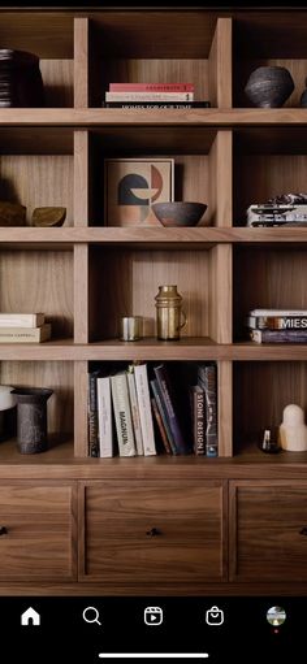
Planning a pinch grasp: is the wooden drawer at (x=152, y=533) narrower than the 0.69 metres finger gap? Write 1 for yes and 0 for no.
1
From this vantage point, how far off is the dark ceramic bowl at (x=180, y=213) (m)?
2.50
What would the round black vase at (x=31, y=419) measure tip to tip (m)?
0.22
I'm curious how long the dark ceramic bowl at (x=180, y=213) is. (in m)
0.17
